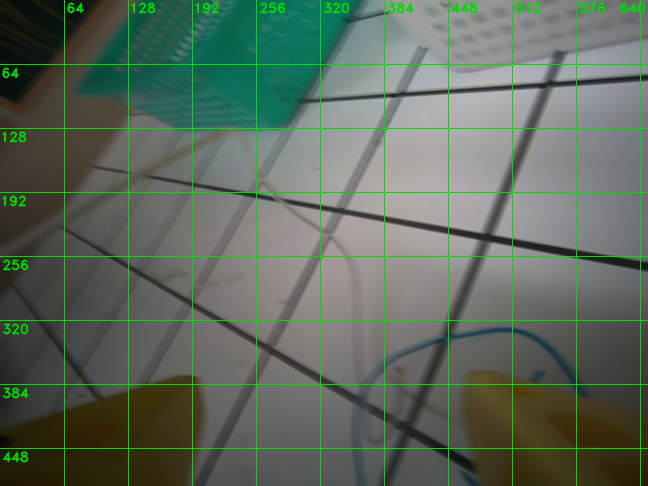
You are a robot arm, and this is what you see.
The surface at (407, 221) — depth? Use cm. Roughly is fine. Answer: 23
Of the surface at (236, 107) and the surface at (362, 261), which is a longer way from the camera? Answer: surface at (236, 107)
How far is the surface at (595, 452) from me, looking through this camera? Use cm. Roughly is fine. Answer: 6
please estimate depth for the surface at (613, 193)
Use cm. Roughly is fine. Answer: 18
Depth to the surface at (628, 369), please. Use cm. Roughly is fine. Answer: 15
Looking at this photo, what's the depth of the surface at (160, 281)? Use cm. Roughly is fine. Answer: 35
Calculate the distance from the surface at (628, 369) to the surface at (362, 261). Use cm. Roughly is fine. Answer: 13
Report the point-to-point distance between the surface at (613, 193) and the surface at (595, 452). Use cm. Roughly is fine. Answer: 16
